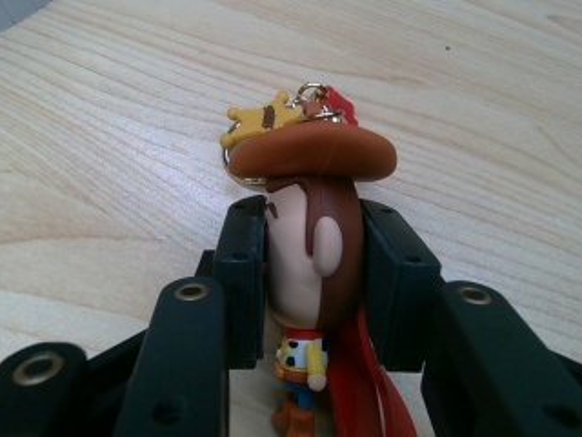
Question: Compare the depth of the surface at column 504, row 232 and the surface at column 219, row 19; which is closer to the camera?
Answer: The surface at column 504, row 232.

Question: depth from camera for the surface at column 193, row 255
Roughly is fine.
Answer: Around 0.11 m.

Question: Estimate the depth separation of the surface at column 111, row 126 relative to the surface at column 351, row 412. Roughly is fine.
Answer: Around 0.05 m.

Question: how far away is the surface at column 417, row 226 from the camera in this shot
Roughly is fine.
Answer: Around 0.12 m.

